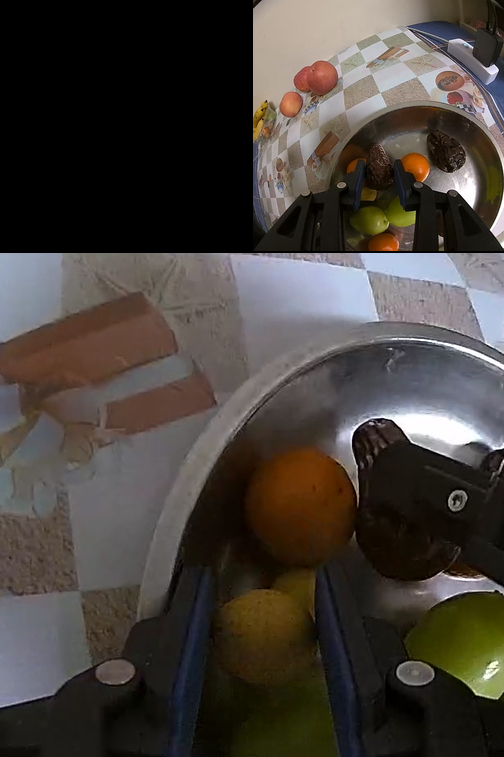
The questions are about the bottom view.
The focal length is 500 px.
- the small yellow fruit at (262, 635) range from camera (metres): 0.117
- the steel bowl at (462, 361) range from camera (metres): 0.182
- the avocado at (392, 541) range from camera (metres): 0.142
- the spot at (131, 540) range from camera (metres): 0.147
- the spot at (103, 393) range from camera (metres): 0.153
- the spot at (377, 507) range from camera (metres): 0.142
